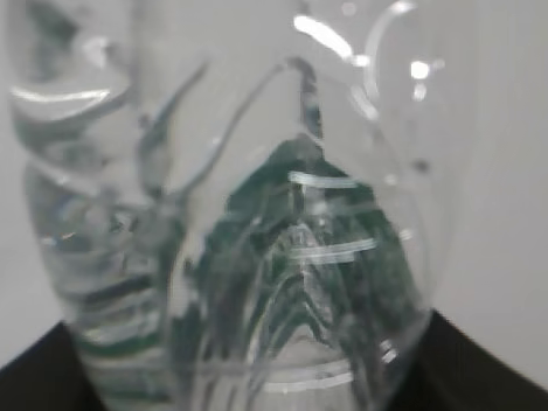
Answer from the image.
Q1. Depth of the spot at (27, 389) from the viewer? Round it.
A1. 0.07 metres

Q2. What's the camera's distance to the spot at (14, 244)? Round it.
A2. 0.26 metres

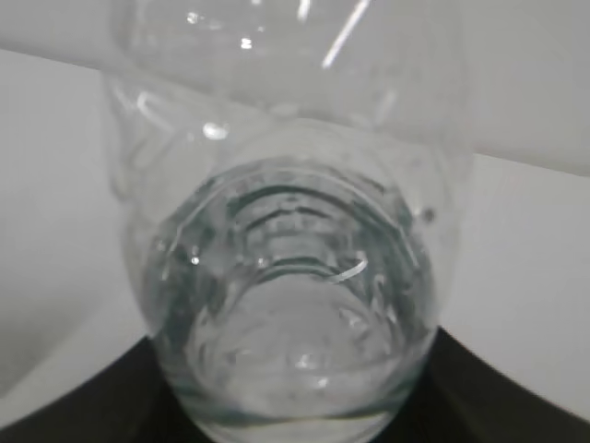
Q3. Depth of the spot at (27, 375) from the viewer? Round it.
A3. 0.23 metres

Q4. What's the camera's distance to the spot at (11, 157)? Round it.
A4. 0.40 metres

